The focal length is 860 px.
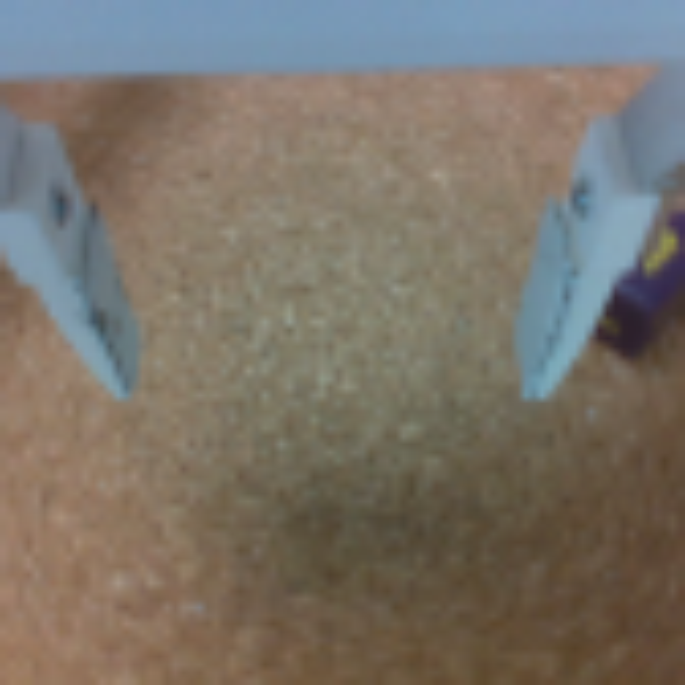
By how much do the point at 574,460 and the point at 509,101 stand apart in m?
0.141

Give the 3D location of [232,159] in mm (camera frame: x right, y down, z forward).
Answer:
(-45, -71, 330)

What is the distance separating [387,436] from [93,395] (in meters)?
0.102

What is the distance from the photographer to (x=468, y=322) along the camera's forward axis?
286 millimetres

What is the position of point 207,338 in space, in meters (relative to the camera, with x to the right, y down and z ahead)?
(-0.050, -0.002, 0.298)

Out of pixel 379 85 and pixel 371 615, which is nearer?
pixel 371 615

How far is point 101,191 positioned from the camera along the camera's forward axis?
0.332 meters

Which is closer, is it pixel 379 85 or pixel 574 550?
pixel 574 550

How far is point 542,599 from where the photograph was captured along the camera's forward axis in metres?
0.246

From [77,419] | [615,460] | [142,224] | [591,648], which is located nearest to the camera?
[591,648]

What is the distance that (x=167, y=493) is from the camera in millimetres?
275

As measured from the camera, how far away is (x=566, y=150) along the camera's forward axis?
1.019ft

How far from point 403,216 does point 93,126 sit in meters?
0.135

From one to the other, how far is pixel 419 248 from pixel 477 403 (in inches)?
2.43

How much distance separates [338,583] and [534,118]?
182 mm

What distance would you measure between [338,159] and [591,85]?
0.320ft

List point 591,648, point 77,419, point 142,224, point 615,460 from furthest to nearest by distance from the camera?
point 142,224
point 77,419
point 615,460
point 591,648

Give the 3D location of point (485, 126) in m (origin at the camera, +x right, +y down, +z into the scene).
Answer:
(0.050, -0.081, 0.320)

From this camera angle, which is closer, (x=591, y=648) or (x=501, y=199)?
(x=591, y=648)

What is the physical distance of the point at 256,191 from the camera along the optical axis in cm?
32.2

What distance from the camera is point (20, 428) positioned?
0.293 metres

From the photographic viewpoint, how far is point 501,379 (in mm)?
276

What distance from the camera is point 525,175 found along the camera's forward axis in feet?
1.011
